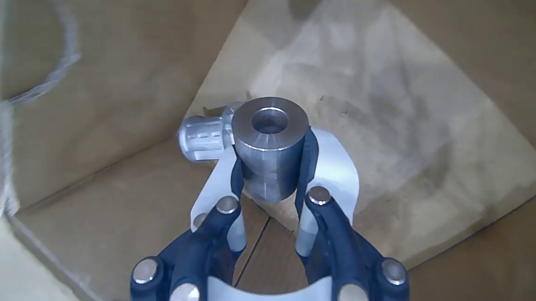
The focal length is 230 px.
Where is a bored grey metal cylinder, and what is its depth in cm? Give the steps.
Position in the image: (269, 127)
Edge pixels: (256, 198), (275, 97)
Apparent size = √((275 − 256)² + (198 − 97)²) = 103 px
Physical size ≈ 5.7 cm
Depth = focal length × physical size ÷ apparent size = 230 × 5.7 ÷ 103 = 12.7 cm
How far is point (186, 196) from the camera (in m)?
0.19
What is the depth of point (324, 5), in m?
0.17
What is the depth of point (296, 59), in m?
0.19
